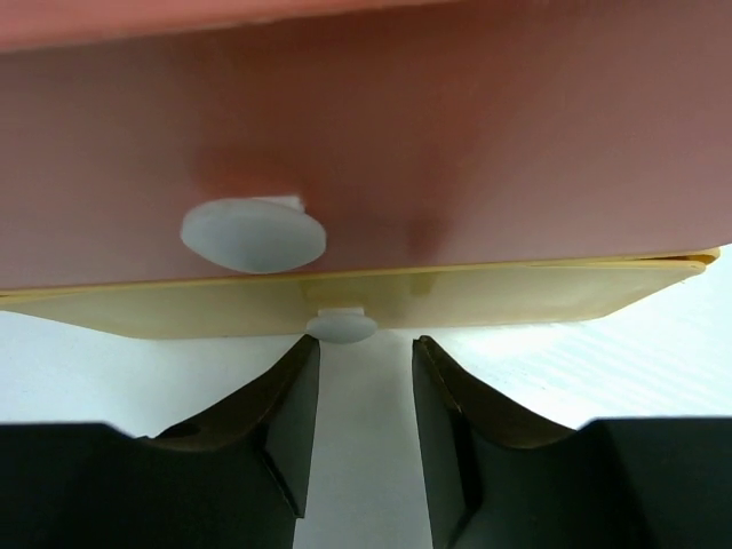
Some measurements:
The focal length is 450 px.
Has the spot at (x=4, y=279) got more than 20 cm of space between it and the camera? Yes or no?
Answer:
no
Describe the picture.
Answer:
A black two-fingered gripper points toward a yellow drawer-like panel with a white knob, below a larger red one that also has a white knob, with a pale surface beneath.
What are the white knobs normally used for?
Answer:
Pulling something open
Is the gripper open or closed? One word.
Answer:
Open
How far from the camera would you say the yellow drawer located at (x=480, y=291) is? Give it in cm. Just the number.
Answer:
12.5
